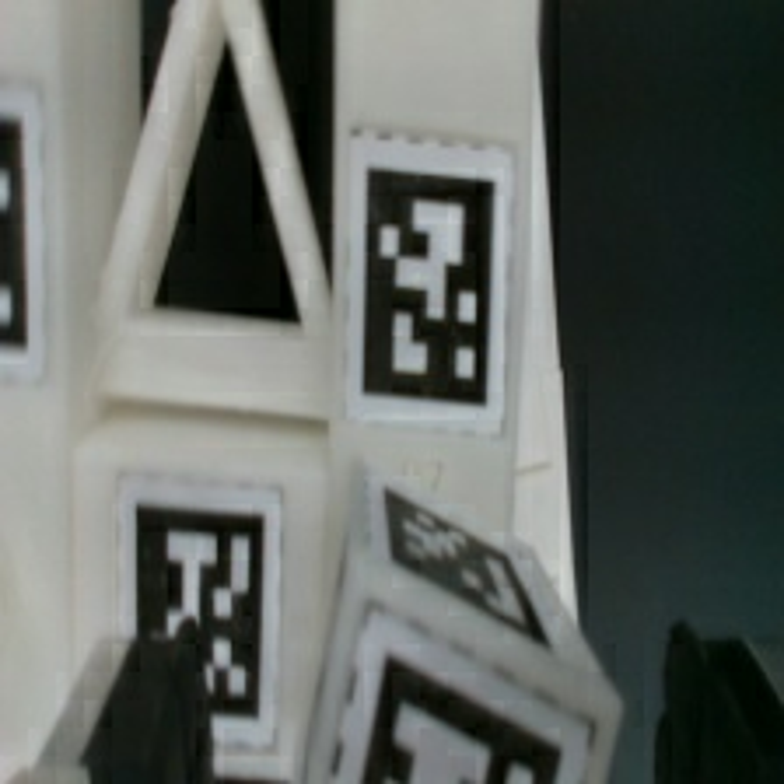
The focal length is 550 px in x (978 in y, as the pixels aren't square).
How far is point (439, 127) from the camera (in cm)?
8.5
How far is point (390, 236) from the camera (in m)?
0.09
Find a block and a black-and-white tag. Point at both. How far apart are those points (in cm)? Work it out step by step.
Block: pixel (453, 656), depth ≈ 5.9 cm
Black-and-white tag: pixel (428, 222), depth ≈ 8.6 cm
Offset across the image ≈ 3.1 cm
Depth offset = 8.6 - 5.9 = 2.7 cm
Straight-line distance = √(offset across the image² + depth offset²) = √(3.1² + 2.7²) = 4.1 cm
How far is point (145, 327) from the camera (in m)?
0.09
